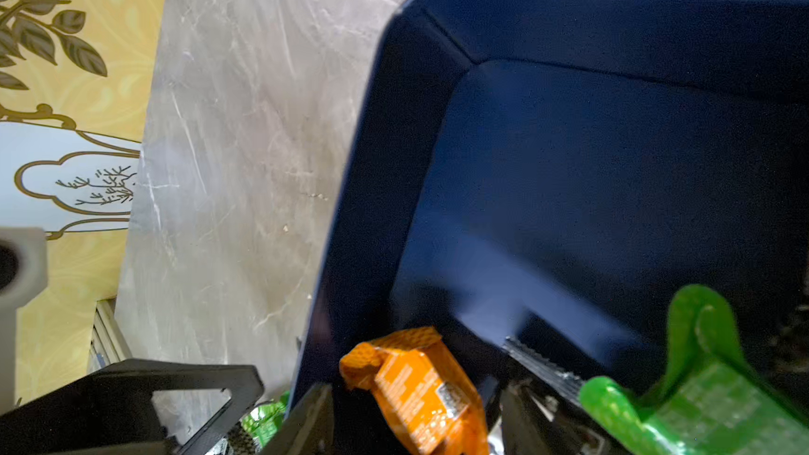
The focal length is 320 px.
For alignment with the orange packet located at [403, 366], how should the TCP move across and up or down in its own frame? You'd move 4 millimeters left and 35 millimeters down.
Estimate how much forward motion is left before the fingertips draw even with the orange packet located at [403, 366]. 41 millimeters forward.
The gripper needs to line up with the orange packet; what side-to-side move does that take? Just about 4 millimeters left.
